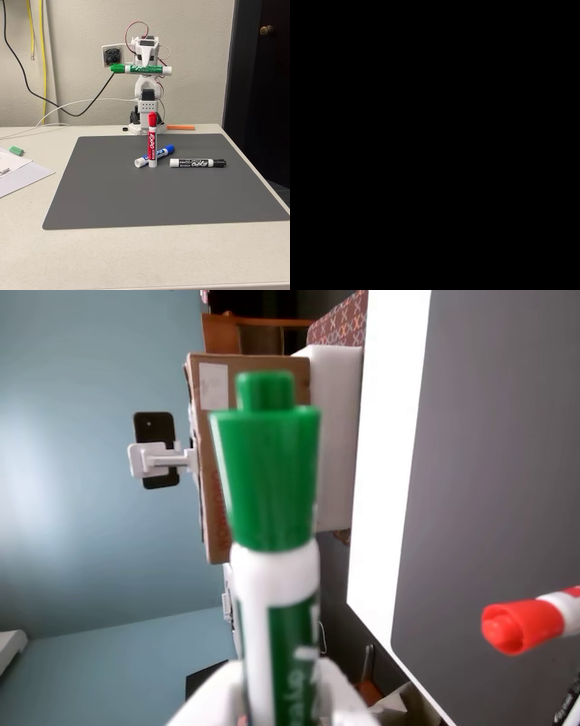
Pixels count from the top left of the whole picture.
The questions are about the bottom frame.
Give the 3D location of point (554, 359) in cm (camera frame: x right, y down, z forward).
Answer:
(16.1, -9.2, 18.7)

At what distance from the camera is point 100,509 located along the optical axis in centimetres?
295.2

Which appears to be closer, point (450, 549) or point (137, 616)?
point (450, 549)

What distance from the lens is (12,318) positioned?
2.289 metres

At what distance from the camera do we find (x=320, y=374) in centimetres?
65.2

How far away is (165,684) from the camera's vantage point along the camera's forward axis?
281.2 cm

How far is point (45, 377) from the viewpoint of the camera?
2.483 meters

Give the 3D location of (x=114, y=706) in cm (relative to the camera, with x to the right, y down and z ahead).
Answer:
(-144.5, 161.3, 261.1)

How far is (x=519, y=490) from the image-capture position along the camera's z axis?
0.219 metres

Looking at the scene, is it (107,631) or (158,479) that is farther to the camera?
(107,631)

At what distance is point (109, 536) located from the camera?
3.056 metres

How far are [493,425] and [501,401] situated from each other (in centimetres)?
1.7

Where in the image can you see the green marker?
(272, 590)

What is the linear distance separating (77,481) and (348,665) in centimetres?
272.6

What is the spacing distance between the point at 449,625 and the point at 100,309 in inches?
124.76

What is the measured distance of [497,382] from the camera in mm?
226

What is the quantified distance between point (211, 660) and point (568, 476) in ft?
10.927

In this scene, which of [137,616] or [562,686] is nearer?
[562,686]
